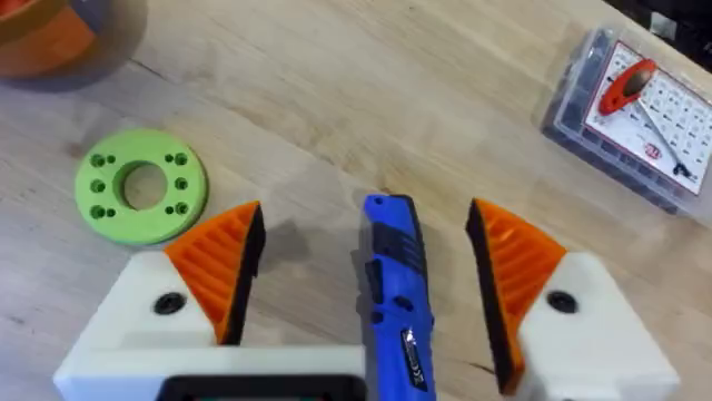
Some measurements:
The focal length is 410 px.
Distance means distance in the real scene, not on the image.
The distance from point <67, 309> to point <208, 120> is 18.1 cm.
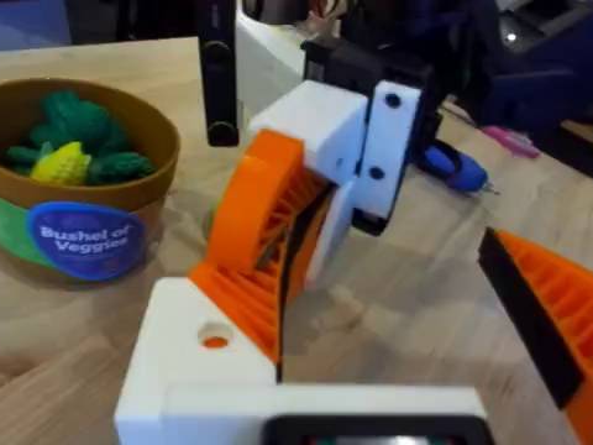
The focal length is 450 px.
The distance from point <457, 235> to the holder at <67, 197> is 44.3 cm.
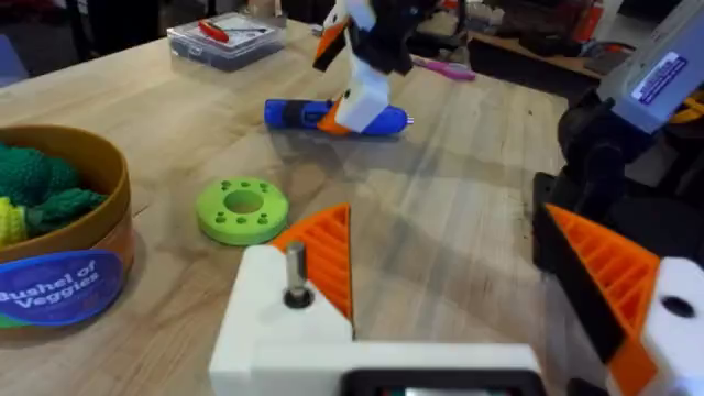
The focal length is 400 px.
The distance from point <487, 61> to point <63, 341> is 183.9 cm.
